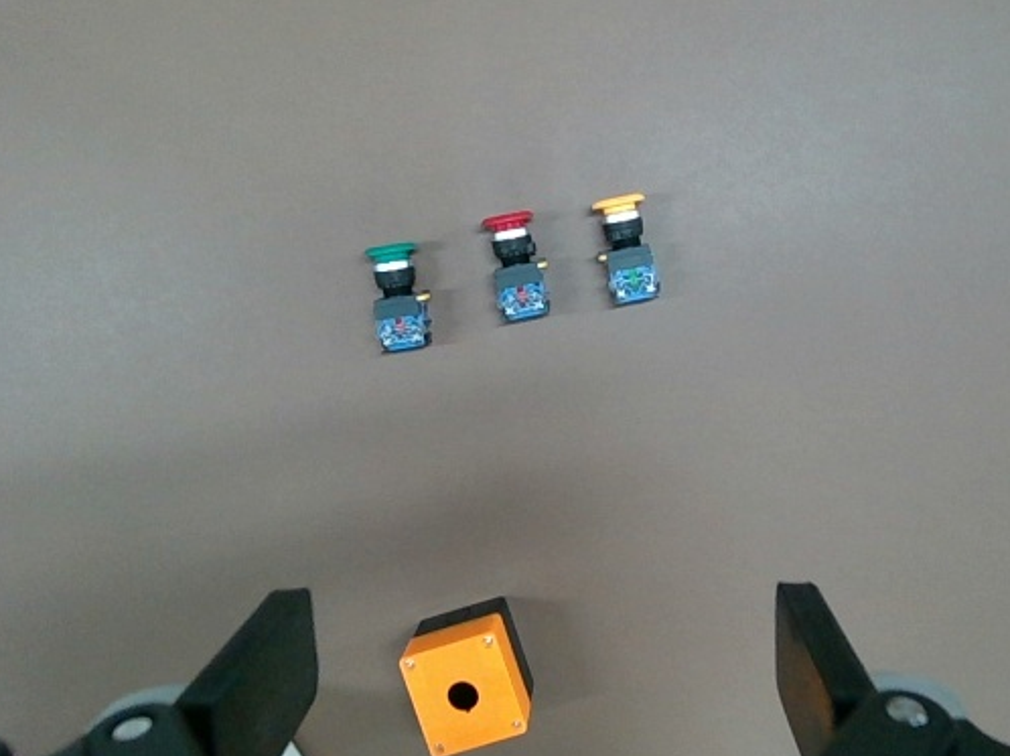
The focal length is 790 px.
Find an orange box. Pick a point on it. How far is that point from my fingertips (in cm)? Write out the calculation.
Where the fingertips would meet: pixel (545, 600), depth ≈ 16.4 cm
Orange box: pixel (467, 677), depth ≈ 55.5 cm
Ahead = object depth - fingertip depth = 55.5 - 16.4 = 39.1 cm
Right of the fingertips ≈ -8.1 cm
Down from the fingertips ≈ 19.8 cm
Distance = sqrt(ahead^2 + right^2 + down^2) = sqrt(39.1^2 + (-8.1)^2 + 19.8^2) = 44.6 cm
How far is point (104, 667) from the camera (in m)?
0.62
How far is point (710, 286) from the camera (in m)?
0.59
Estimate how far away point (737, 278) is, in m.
0.59
